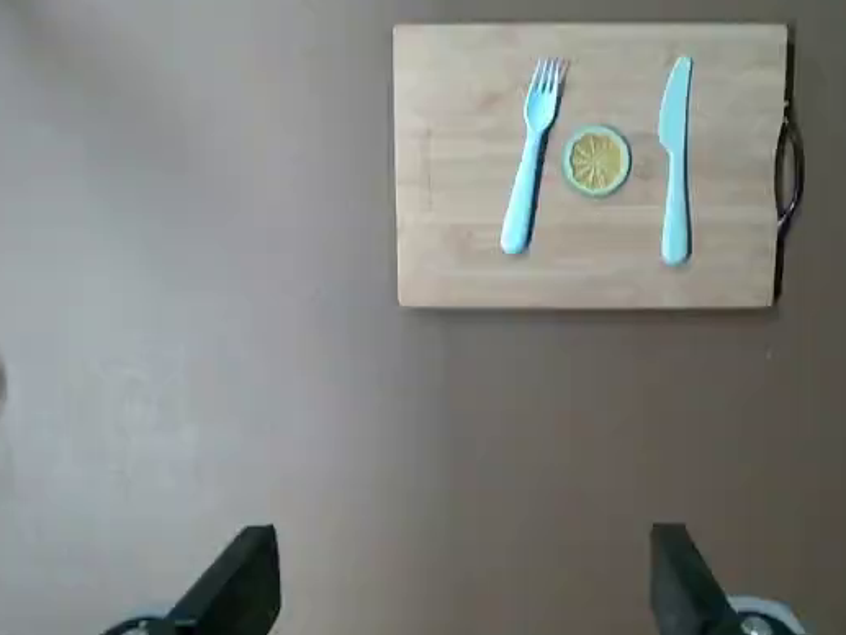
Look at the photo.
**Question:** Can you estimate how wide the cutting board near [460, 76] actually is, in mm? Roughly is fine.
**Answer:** 329 millimeters

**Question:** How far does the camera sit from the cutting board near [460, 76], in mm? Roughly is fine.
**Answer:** 543 millimeters

